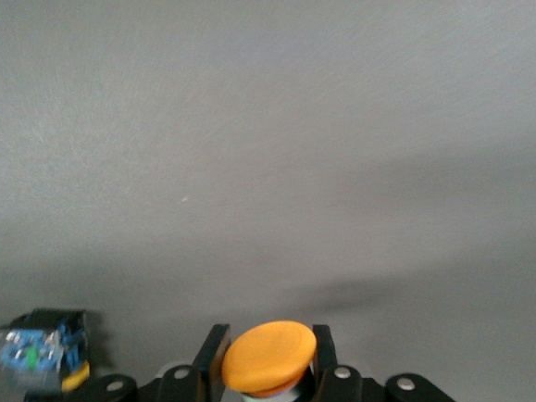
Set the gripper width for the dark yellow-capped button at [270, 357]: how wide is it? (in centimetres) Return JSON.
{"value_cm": 3.8}
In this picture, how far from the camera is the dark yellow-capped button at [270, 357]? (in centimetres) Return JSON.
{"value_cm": 13.3}
